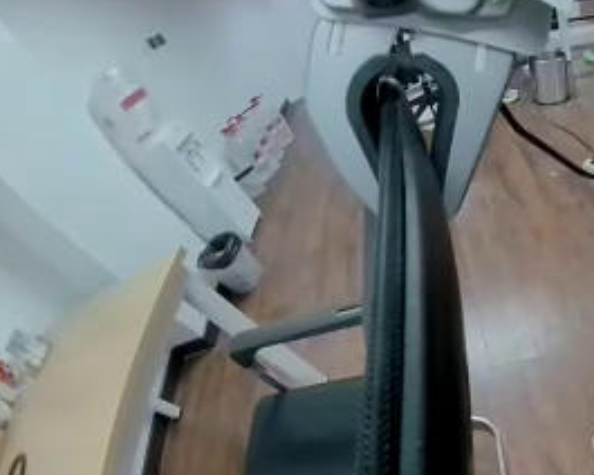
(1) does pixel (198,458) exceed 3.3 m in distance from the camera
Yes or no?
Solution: no
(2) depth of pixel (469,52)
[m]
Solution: 0.131 m
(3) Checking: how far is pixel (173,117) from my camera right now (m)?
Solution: 2.314 m
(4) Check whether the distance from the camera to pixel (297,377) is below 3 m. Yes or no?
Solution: yes
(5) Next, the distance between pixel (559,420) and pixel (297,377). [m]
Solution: 0.906 m
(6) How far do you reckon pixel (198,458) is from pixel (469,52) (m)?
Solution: 1.780 m
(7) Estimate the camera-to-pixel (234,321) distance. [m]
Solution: 0.994 m
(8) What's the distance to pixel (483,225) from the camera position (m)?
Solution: 1.359 m
